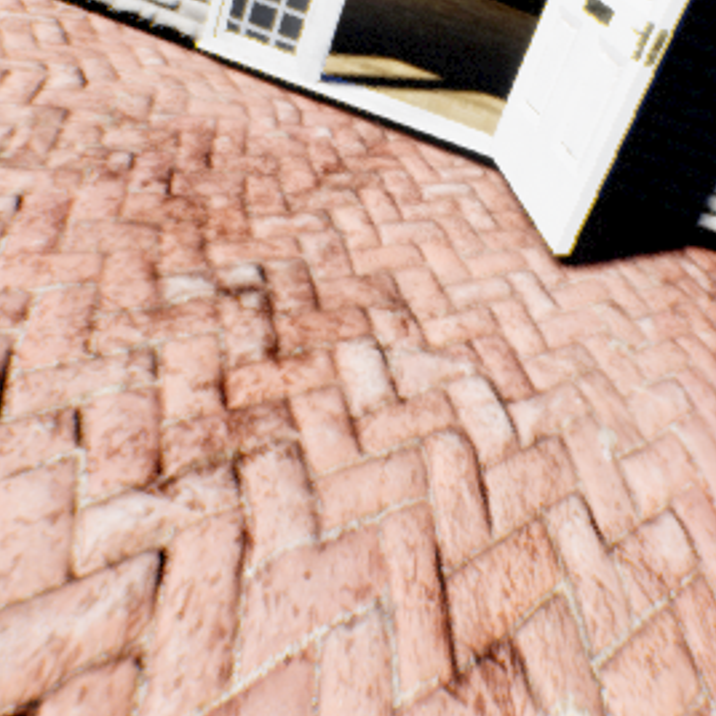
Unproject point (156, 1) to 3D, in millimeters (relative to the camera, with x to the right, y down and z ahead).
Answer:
(-1180, -2076, 4741)

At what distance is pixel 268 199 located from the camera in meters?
3.70

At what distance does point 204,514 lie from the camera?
2239 millimetres

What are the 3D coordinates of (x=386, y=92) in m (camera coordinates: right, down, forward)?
(0.17, -1.67, 5.13)

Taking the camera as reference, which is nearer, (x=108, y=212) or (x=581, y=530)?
(x=581, y=530)

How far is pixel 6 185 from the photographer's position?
311cm

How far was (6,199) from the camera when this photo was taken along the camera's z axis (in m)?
3.05

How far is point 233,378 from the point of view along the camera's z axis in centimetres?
268

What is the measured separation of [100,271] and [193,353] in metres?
0.48

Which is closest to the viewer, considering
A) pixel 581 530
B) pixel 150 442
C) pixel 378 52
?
pixel 150 442

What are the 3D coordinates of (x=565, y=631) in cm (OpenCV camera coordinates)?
(53, 65, 231)

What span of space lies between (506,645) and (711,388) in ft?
6.12

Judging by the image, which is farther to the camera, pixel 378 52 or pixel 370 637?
pixel 378 52

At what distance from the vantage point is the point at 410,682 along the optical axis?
2063mm

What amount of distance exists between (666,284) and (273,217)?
2.13 meters

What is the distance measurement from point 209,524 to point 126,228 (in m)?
1.35

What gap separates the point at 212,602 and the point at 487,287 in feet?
6.65

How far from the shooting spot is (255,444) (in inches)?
97.7

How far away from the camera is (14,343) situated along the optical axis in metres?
2.50

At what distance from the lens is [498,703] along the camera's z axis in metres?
2.09

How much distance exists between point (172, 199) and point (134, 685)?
2.02 m

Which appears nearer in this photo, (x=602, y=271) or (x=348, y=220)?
(x=348, y=220)

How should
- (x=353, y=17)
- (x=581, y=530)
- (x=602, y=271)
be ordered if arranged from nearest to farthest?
(x=581, y=530), (x=602, y=271), (x=353, y=17)
